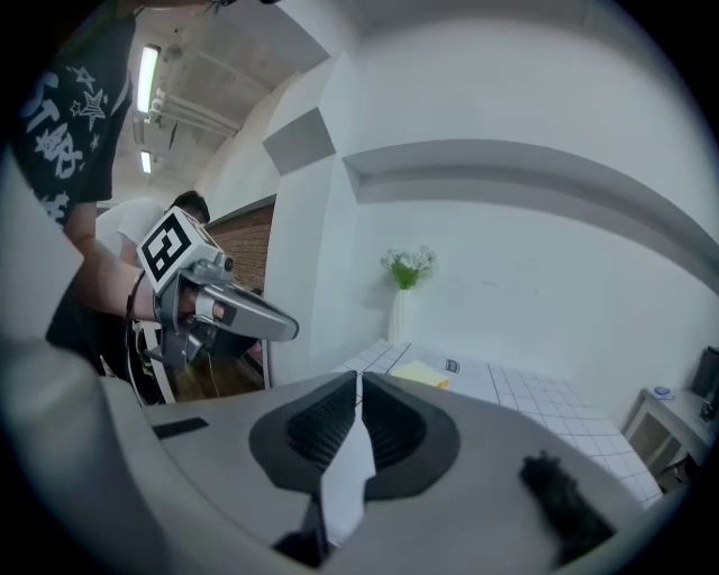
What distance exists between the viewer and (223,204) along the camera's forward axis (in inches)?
55.32

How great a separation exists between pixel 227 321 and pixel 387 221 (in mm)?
666

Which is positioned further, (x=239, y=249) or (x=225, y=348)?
(x=239, y=249)

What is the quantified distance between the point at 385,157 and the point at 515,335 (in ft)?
2.637

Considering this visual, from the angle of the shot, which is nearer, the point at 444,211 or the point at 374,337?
the point at 444,211

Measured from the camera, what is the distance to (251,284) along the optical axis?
129.0 cm

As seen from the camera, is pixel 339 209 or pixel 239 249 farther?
pixel 239 249

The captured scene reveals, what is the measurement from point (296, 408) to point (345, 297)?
73.3cm

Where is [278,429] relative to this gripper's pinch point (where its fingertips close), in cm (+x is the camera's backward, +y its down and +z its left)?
(6.1, -0.3, 2.3)

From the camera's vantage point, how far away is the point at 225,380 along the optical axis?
1132mm

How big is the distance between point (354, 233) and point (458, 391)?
2.326 ft

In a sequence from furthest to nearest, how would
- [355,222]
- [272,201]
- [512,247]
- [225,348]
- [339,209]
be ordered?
[272,201]
[355,222]
[339,209]
[512,247]
[225,348]

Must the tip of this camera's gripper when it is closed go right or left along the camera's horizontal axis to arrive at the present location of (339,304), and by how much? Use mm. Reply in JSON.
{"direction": "left", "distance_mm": 96}

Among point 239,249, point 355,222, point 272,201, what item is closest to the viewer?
point 355,222

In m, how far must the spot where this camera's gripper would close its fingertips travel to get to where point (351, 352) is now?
0.731

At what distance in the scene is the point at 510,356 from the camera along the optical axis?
0.454 metres

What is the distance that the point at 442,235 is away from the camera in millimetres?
573

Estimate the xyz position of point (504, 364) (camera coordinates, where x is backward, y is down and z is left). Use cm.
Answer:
(-46.2, 27.4, -50.2)

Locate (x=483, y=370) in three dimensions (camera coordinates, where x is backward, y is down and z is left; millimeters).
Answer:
(-451, 272, -395)

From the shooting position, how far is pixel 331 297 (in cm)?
70.9

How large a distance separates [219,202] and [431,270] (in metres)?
2.276

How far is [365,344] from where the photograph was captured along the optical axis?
2.445 feet

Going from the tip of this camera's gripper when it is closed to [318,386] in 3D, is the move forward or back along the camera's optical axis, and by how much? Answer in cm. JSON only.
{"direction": "back", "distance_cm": 2.1}

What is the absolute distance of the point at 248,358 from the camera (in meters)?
1.362

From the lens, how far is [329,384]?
0.301ft

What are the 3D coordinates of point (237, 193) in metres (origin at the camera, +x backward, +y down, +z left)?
(-1.204, -0.835, 1.118)

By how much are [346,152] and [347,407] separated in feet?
2.612
